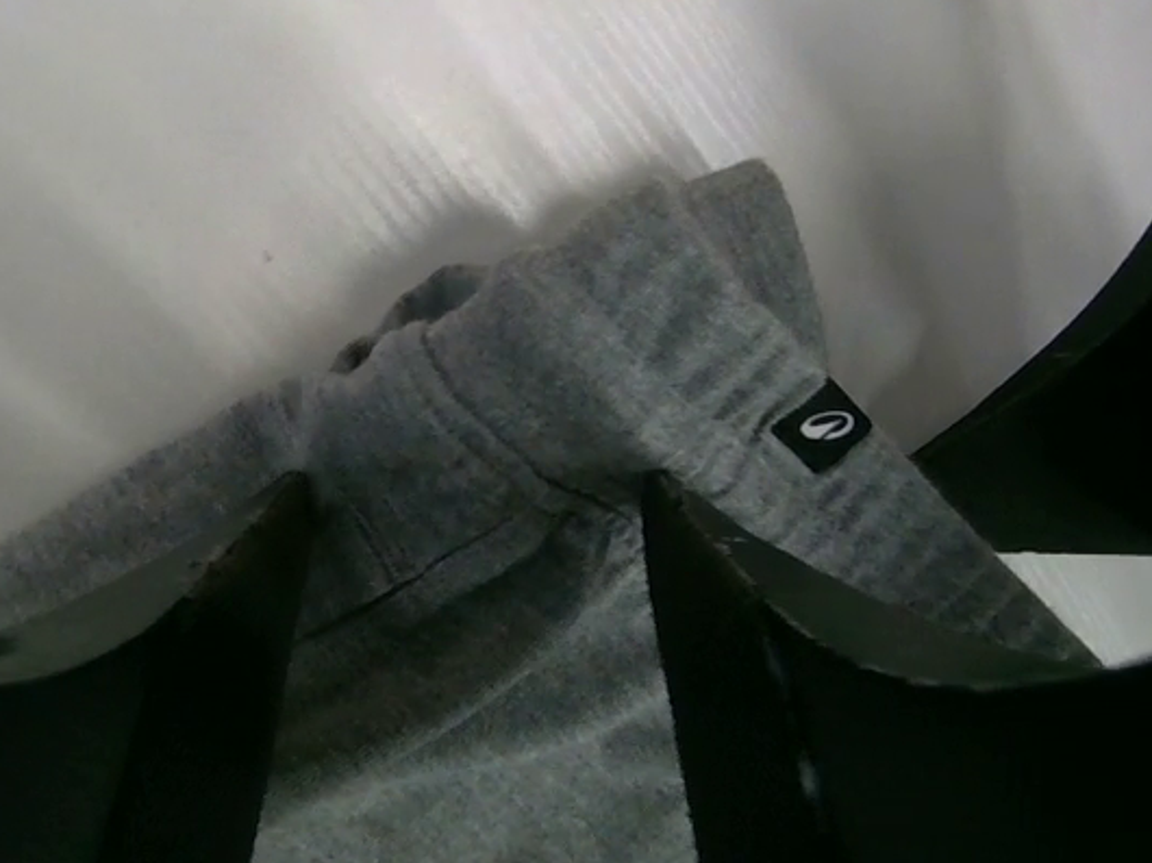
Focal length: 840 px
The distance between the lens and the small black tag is 17 centimetres.
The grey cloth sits 17 centimetres from the camera.
